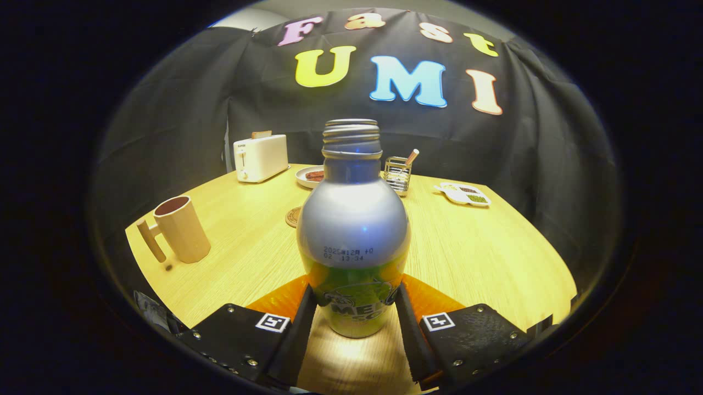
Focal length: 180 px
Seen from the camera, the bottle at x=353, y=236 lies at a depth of 7.6 cm.
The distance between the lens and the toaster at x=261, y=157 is 52.0 cm.
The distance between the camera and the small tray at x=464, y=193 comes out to 47.2 cm.
